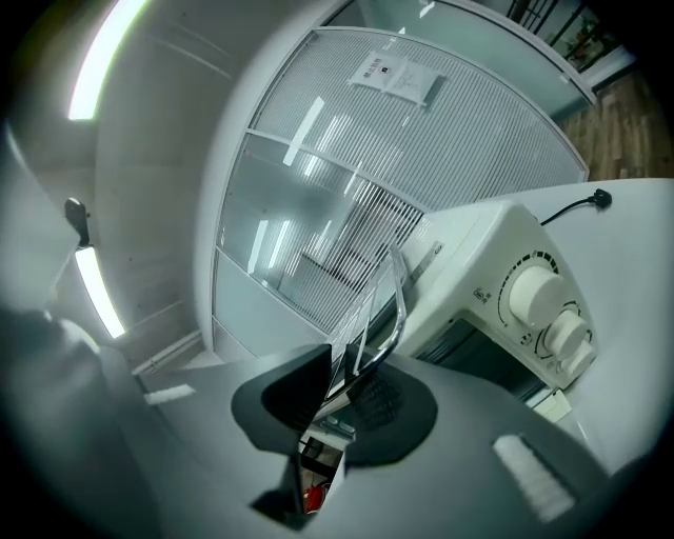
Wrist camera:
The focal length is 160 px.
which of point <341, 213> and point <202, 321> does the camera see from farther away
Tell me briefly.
Seen from the camera, of point <341, 213> and point <202, 321> the further one is point <202, 321>.

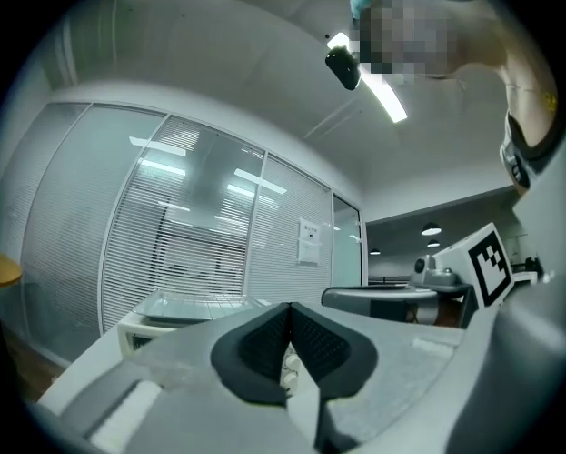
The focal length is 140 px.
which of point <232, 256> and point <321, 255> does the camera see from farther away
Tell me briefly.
Seen from the camera, of point <232, 256> and point <321, 255> the further one is point <321, 255>.

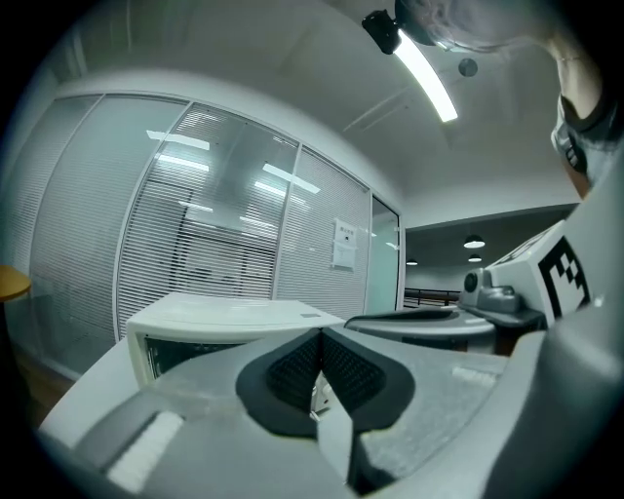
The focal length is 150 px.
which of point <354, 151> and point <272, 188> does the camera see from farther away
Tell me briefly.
Seen from the camera, of point <354, 151> and point <272, 188> the further one is point <354, 151>.

